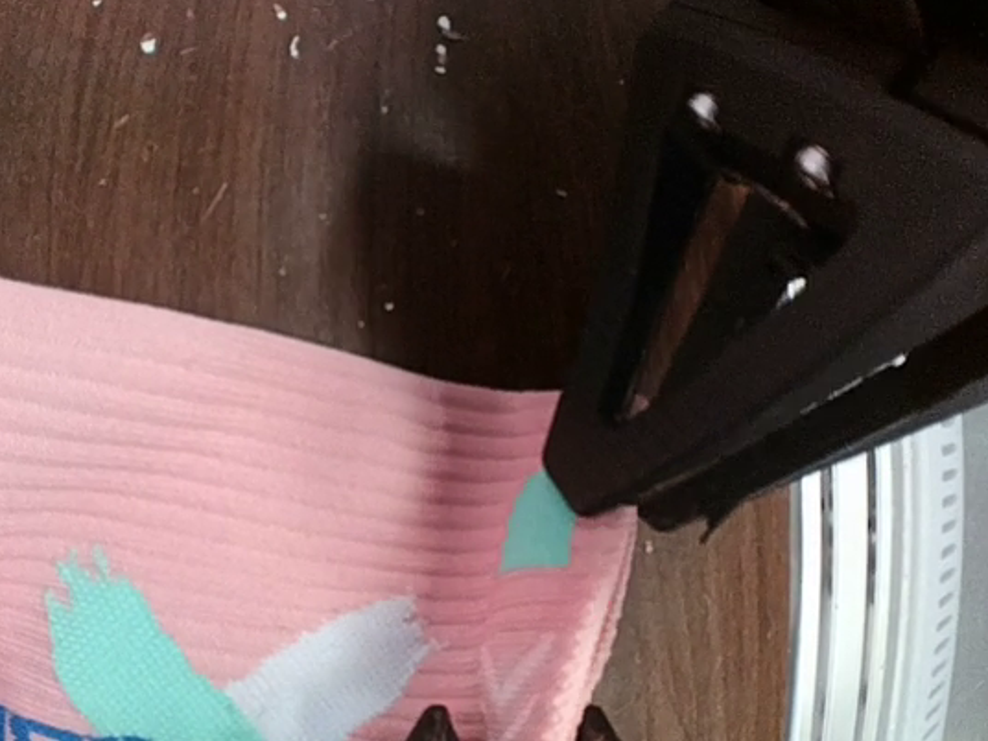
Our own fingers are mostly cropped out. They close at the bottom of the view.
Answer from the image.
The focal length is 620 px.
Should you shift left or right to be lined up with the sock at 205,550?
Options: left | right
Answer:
left
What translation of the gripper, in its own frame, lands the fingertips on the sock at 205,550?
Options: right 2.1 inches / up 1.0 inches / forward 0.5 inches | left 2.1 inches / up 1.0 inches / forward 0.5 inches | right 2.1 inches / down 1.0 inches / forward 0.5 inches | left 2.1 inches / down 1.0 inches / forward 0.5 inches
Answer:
left 2.1 inches / up 1.0 inches / forward 0.5 inches
